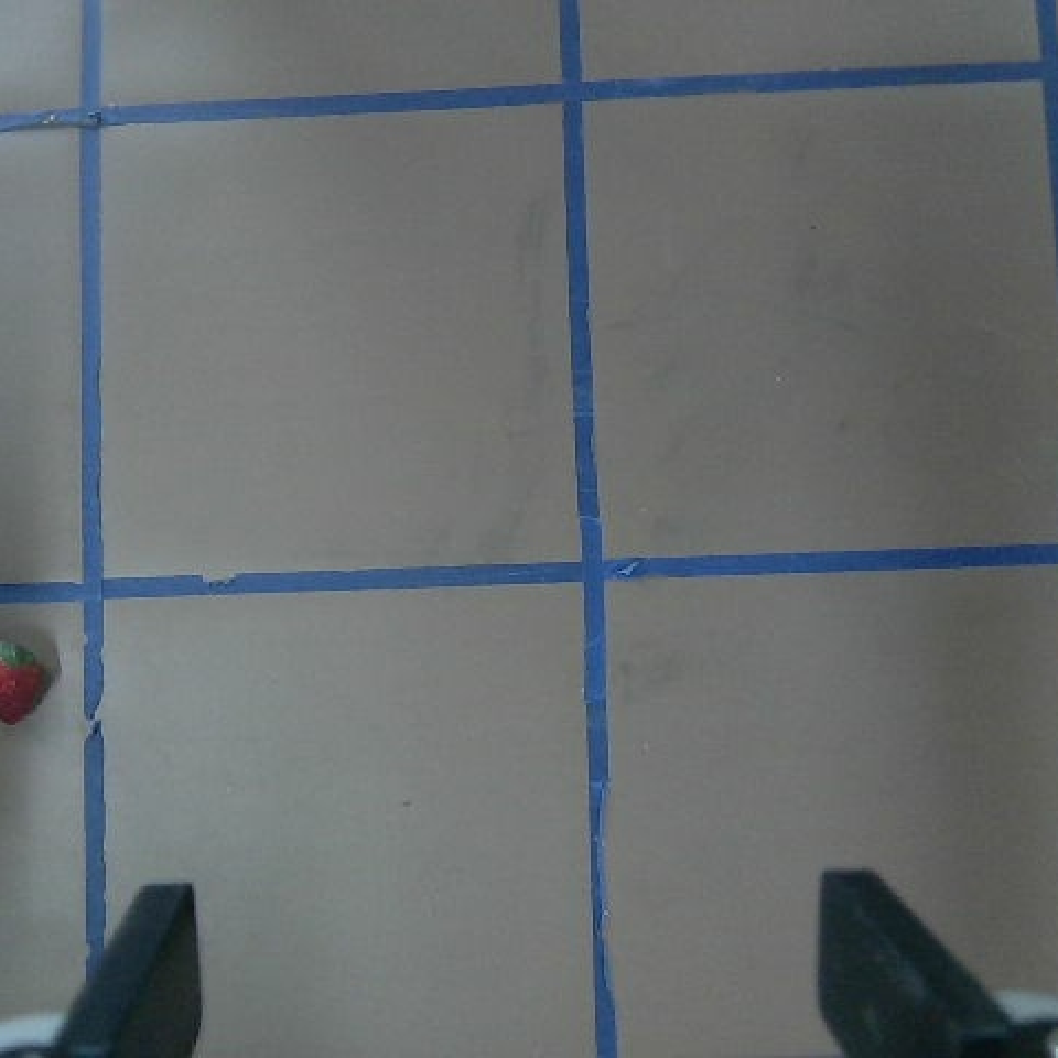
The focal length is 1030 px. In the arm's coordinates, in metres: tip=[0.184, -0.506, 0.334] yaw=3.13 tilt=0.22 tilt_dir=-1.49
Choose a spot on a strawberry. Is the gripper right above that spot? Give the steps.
Strawberry: at (7, 682)
Spot straight below the gripper: (475, 734)
Offset right in the image ≈ -0.214 m
Offset up in the image ≈ 0.031 m
Image right, in the arm's axes = (cos(yaw), sin(yaw)) = (cos(3.13), sin(3.13)) = (-1.000, 0.012)
Image up, in the arm's axes = (-sin(yaw), cos(yaw)) = (-0.012, -1.000)
Move = offset right · image right + offset up · image up = -0.214 · (-1.000, 0.012) + 0.031 · (-0.012, -1.000) = (0.214, -0.034) m
Target = tip + move = (0.184, -0.506) + (0.214, -0.034) = (0.398, -0.540) m
Length of the move = √(0.214² + (-0.034)²) = 0.217 m
Lined up (within 0.02 m)? 0.217 ≥ 0.02, so no
